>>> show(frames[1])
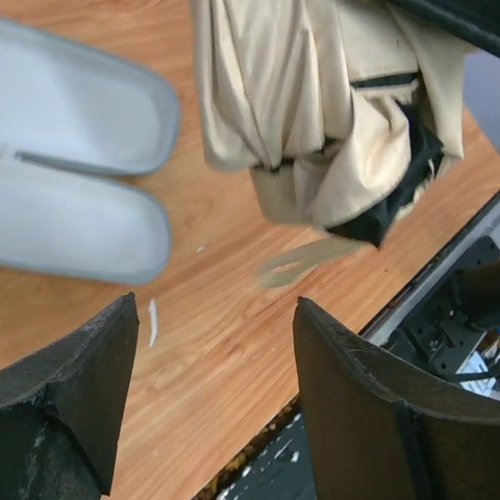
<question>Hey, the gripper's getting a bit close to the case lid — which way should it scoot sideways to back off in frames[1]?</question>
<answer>Right</answer>
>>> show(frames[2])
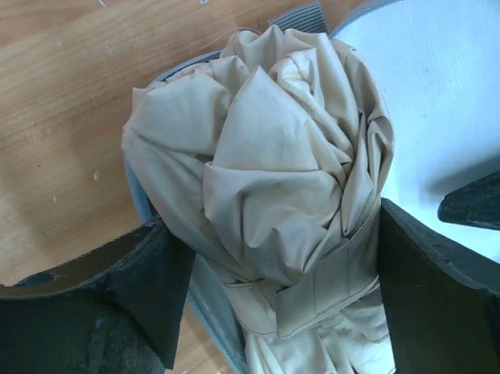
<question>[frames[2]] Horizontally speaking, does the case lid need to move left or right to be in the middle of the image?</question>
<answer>Left</answer>
